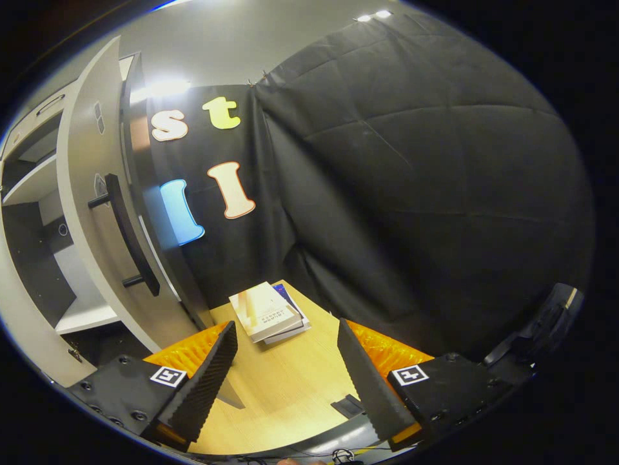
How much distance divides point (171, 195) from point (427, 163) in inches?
37.07

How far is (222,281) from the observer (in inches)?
36.10

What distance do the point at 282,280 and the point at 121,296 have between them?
93.7cm

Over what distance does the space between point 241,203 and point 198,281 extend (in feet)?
1.583

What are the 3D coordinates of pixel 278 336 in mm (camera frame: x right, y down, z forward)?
(-97, 397, 608)

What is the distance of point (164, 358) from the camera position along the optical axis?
69mm

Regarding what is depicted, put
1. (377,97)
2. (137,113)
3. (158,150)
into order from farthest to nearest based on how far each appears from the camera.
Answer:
1. (158,150)
2. (377,97)
3. (137,113)

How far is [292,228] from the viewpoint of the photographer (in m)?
1.093

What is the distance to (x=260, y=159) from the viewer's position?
102.7 cm

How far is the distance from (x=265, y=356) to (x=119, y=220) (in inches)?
24.93

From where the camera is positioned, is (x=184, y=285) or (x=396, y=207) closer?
(x=184, y=285)

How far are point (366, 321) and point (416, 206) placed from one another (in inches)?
28.08

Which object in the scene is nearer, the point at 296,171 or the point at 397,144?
the point at 397,144

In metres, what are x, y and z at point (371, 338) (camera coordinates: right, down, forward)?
(0.041, 0.075, 0.110)

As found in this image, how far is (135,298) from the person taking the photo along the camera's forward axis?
0.154 m

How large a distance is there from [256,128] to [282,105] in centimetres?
22.8

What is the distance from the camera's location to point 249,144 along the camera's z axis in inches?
39.48

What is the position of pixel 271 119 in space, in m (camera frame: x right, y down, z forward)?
(-0.192, -0.708, 0.966)

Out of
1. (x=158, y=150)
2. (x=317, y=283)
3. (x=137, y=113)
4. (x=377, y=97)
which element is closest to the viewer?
(x=137, y=113)

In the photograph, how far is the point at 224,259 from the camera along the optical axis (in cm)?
92.2

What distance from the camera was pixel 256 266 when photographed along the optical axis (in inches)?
40.77

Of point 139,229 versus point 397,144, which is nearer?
point 139,229

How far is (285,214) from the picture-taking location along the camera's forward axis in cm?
108.4
